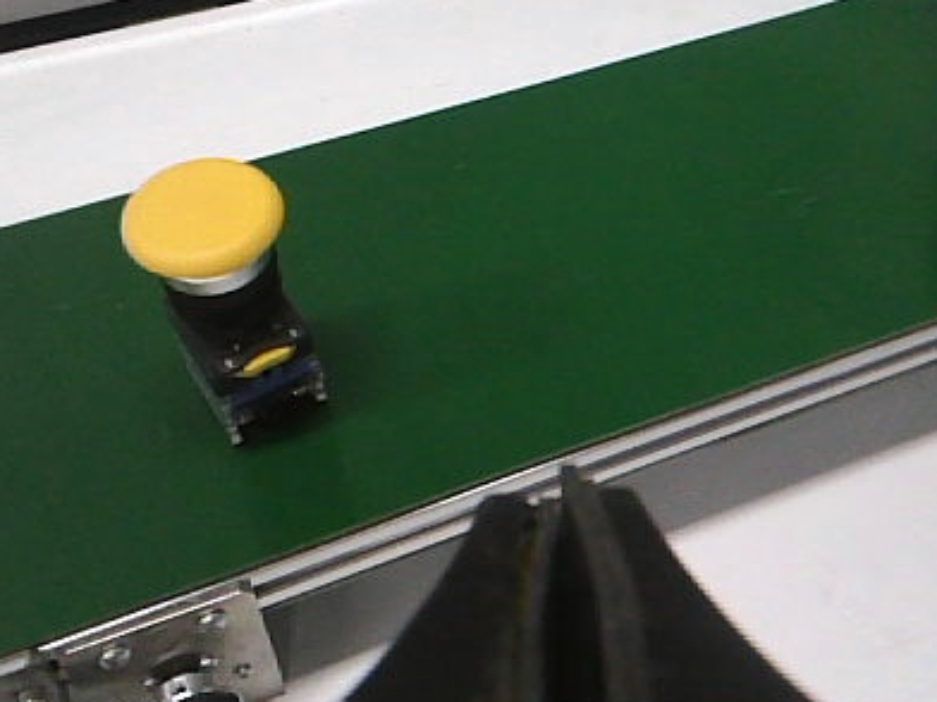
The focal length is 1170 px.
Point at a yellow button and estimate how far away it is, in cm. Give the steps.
Pixel: (201, 220)
Edge pixels: (123, 218), (283, 218)
Size in the image = 283 - 123 = 160 px
True size ≈ 3.7 cm
Distance from the camera = focal length · true size / size in the image = 1170 · 3.7 / 160 = 27.1 cm
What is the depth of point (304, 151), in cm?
40.0
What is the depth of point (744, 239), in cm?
37.5
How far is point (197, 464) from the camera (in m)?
0.32
